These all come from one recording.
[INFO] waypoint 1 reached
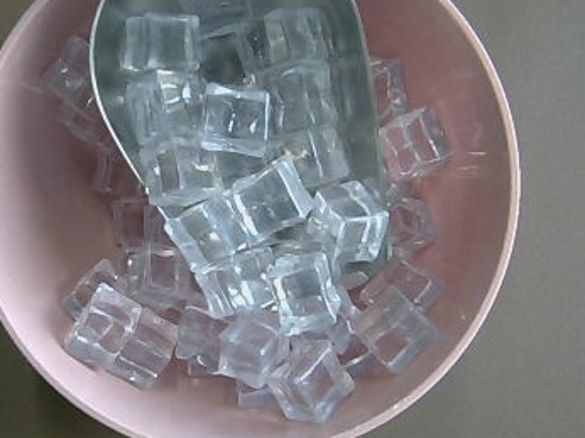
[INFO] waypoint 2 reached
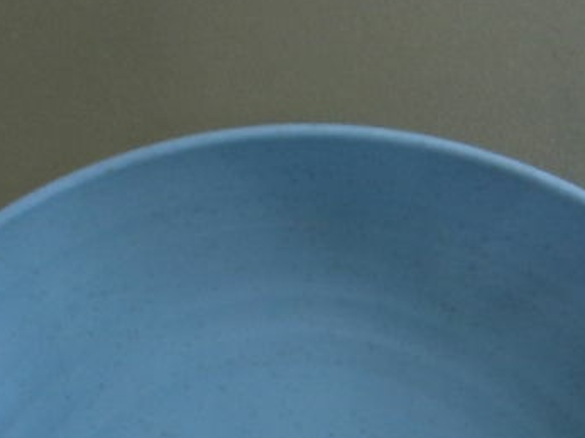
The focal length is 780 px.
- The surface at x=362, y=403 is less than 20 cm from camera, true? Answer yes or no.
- Yes
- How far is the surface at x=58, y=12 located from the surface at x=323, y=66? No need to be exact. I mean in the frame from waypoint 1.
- Approximately 10 cm
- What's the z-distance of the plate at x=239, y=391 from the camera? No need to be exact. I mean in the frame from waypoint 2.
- Approximately 17 cm
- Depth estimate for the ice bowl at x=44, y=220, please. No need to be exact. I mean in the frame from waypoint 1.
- Approximately 32 cm
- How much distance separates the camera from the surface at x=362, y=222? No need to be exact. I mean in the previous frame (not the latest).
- Approximately 29 cm
